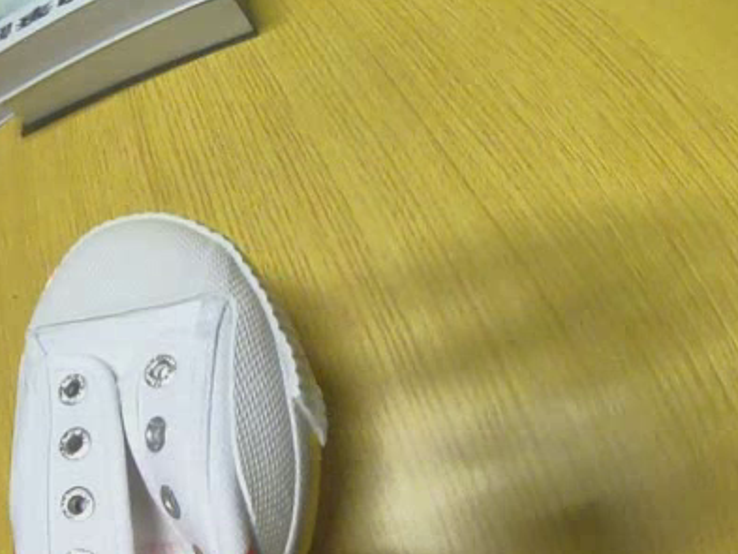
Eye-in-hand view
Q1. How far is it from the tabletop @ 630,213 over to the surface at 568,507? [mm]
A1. 131 mm or so.

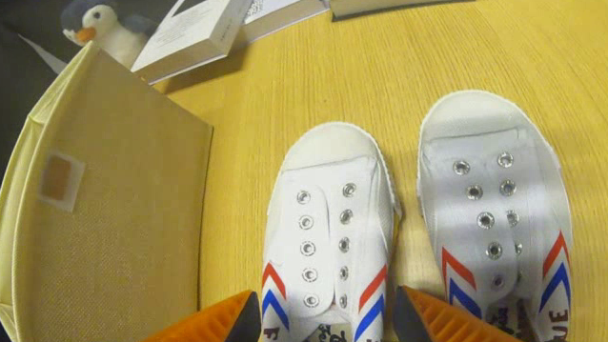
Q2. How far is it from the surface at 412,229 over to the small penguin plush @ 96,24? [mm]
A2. 530 mm or so.

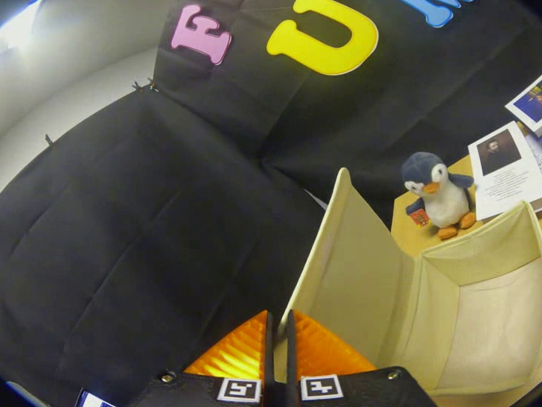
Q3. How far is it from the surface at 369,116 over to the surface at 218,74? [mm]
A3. 615 mm or so.

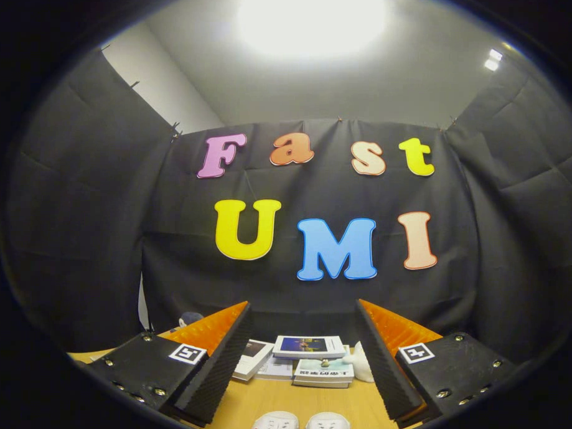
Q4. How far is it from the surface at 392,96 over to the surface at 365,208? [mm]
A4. 1797 mm or so.

